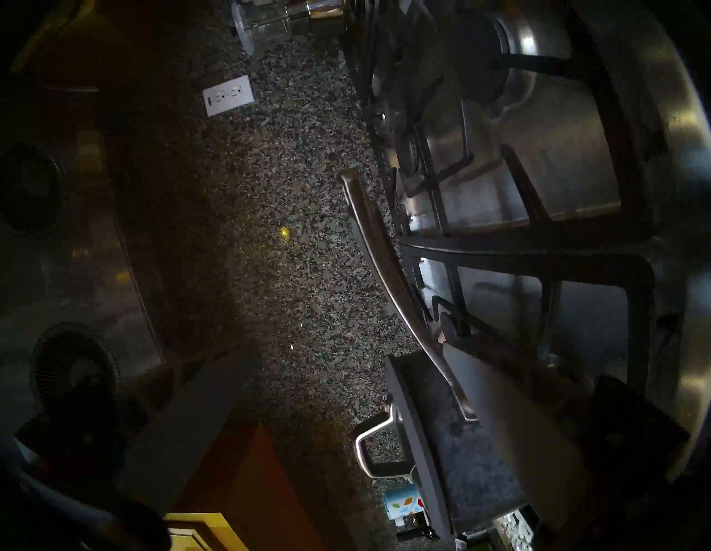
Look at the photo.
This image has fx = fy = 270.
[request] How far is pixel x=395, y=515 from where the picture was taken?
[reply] 533 millimetres or so.
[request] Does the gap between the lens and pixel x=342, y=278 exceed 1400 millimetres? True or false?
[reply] False.
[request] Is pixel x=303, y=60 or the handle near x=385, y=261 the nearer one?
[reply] The nearer one is the handle near x=385, y=261.
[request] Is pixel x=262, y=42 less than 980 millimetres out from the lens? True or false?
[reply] True.
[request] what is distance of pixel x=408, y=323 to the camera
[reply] It's about 164 millimetres away.
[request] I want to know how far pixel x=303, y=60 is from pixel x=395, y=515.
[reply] My estimate is 1051 millimetres.
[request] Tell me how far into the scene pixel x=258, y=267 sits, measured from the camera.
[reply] 605 millimetres from the camera.
